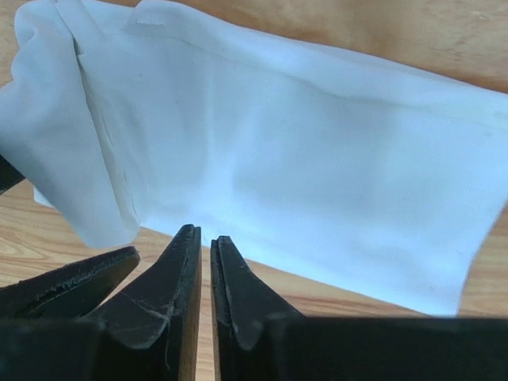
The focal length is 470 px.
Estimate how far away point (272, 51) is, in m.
0.14
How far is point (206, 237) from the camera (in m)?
0.18
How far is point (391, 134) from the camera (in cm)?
14.5
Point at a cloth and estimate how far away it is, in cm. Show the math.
Position in the image: (175, 119)
Opposite edges: (2, 88), (494, 222)
Span in pixels = √((494 − 2)² + (222 − 88)²) = 510 px
True span ≈ 16.1 cm
Distance from the camera = focal length × true span / span in pixels = 470 × 16.1 / 510 = 14.8 cm
